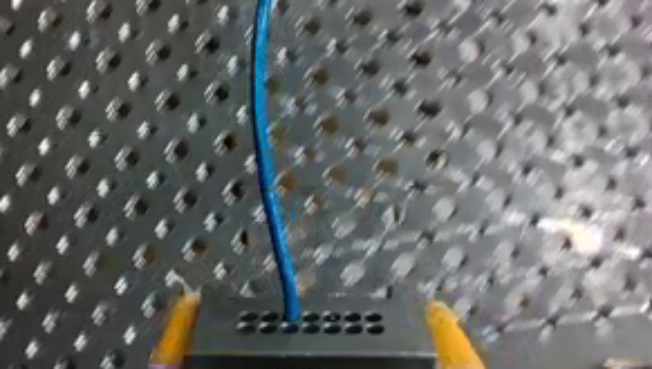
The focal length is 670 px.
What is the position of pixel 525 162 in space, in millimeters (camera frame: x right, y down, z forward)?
(76, -8, 263)

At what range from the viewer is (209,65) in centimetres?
26.6

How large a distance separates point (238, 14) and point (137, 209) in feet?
0.283

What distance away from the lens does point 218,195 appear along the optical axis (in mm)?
264

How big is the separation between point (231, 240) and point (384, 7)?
108 mm

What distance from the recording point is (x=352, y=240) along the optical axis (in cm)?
26.2

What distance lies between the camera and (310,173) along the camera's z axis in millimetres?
264

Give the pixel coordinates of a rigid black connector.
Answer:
(308, 327)

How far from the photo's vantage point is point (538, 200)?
262 millimetres

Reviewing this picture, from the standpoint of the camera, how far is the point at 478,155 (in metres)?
0.263

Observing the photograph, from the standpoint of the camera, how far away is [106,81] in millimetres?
267

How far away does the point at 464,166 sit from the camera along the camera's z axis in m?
0.263

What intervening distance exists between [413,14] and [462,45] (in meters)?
0.023

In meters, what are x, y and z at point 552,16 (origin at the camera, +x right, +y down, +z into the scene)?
(0.086, -0.064, 0.265)

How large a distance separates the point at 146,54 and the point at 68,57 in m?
0.031
